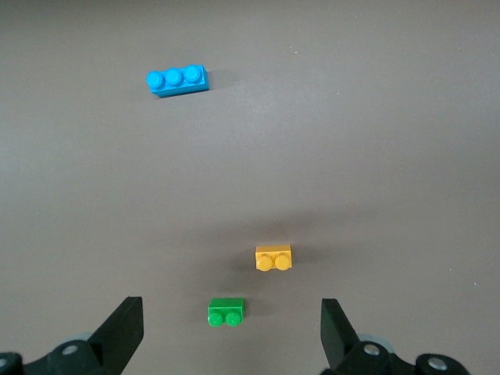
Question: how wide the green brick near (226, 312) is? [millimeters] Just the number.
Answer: 65

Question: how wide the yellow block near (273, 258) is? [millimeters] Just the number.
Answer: 40

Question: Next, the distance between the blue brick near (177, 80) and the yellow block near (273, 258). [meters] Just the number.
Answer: 0.340

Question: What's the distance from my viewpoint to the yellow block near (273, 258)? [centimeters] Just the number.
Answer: 53.6

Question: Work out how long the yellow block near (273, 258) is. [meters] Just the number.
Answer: 0.063

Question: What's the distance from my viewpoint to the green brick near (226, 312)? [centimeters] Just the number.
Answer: 54.0

